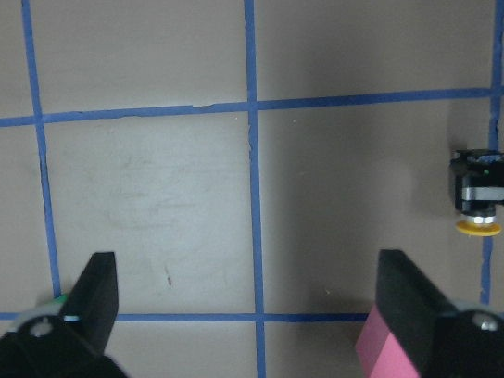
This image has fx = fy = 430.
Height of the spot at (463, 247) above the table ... 0.00 m
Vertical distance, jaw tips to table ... 0.30 m
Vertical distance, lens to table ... 0.46 m
